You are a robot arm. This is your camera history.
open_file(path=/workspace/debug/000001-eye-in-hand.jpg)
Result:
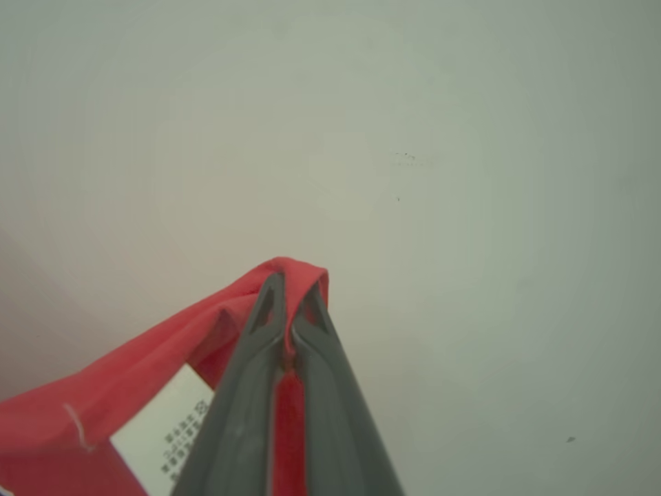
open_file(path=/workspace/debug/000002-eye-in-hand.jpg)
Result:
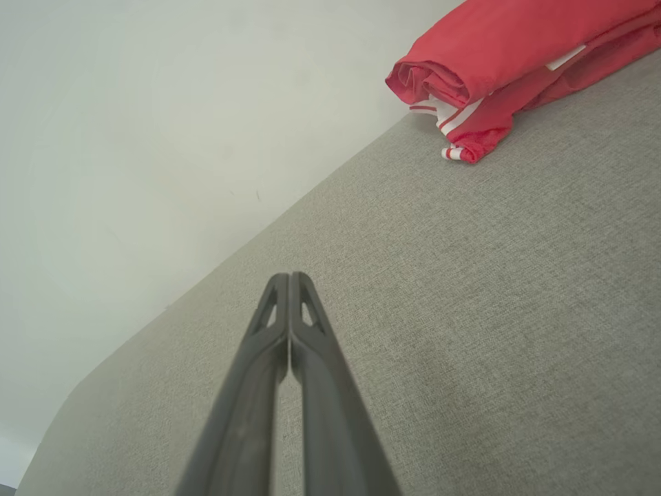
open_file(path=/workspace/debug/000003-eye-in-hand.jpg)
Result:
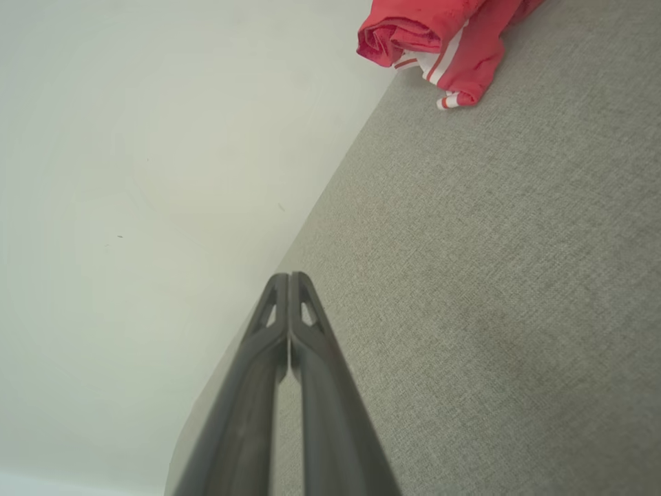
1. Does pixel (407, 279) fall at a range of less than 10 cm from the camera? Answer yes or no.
No
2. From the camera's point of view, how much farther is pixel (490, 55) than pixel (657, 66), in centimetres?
8.8 cm
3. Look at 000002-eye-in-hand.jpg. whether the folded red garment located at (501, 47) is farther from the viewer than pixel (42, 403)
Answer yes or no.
No
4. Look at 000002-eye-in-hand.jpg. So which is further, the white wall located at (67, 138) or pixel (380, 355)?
The white wall located at (67, 138)
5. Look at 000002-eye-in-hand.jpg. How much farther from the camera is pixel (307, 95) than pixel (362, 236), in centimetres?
25.3 cm
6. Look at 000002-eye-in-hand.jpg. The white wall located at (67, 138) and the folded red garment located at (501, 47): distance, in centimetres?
62.9 cm
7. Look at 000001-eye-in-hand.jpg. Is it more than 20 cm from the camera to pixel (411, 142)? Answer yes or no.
Yes
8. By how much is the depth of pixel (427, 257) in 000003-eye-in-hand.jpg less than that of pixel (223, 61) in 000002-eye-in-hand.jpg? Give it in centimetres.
29.5 cm
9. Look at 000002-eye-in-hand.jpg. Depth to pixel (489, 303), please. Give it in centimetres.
19.3 cm
